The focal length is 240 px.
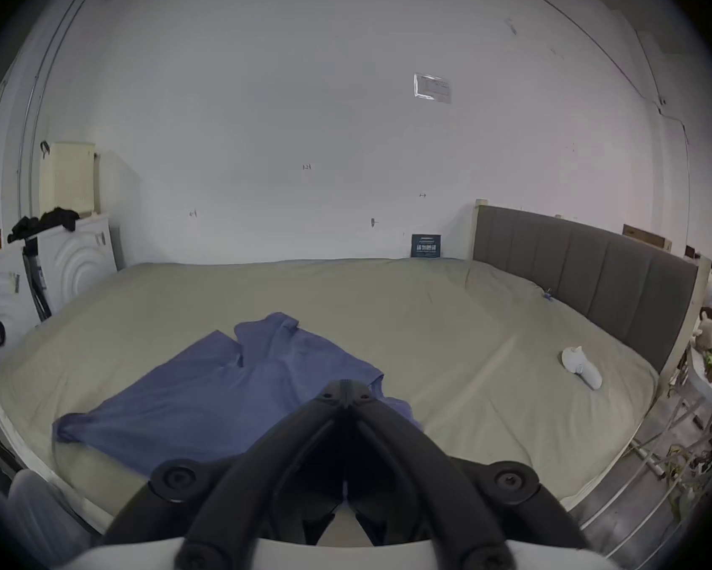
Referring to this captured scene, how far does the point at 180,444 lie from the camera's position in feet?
0.76

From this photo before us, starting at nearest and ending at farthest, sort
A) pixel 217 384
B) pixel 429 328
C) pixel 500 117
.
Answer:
1. pixel 217 384
2. pixel 429 328
3. pixel 500 117

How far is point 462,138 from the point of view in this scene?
3.604ft

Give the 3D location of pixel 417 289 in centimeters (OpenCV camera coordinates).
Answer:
(21.0, 1.5, 80.2)

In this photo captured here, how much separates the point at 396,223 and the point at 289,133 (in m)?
0.73

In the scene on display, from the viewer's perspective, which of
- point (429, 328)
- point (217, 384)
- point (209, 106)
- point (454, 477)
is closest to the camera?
point (454, 477)

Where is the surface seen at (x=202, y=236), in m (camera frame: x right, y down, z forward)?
(-0.831, -0.259, 1.108)

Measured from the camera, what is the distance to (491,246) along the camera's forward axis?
1064 millimetres

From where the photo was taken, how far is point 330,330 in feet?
1.85

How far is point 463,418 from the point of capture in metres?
0.32

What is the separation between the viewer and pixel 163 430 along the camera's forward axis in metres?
0.24

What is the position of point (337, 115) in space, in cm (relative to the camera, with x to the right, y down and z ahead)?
(-8.9, -84.1, 99.5)

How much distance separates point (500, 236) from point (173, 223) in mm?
1709

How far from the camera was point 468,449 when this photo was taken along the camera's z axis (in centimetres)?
26.8

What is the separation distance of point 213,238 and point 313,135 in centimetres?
74.8

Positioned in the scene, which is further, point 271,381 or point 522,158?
point 522,158

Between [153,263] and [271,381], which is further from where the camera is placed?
[153,263]

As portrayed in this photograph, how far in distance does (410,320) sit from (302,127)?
40.61 inches

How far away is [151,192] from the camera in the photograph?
3.168 feet

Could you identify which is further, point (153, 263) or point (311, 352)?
point (153, 263)

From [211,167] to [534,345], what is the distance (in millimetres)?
1500

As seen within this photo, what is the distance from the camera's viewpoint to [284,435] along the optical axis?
66 mm

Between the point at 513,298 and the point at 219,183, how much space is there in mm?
1398
